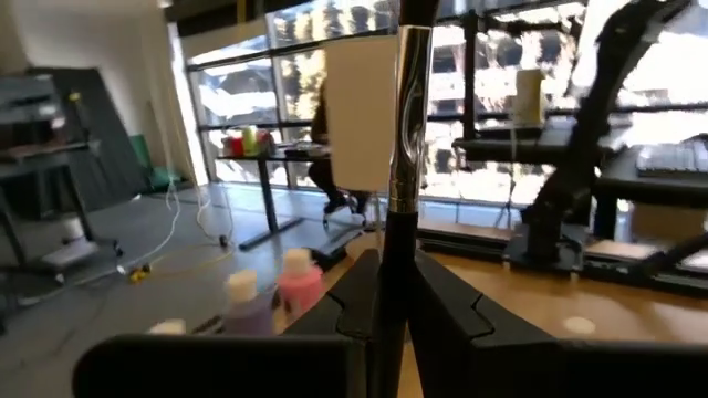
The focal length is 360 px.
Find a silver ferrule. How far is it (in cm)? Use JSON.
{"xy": [414, 34], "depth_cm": 7.5}
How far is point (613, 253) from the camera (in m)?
0.632
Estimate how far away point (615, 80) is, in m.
0.486
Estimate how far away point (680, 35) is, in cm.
232.6
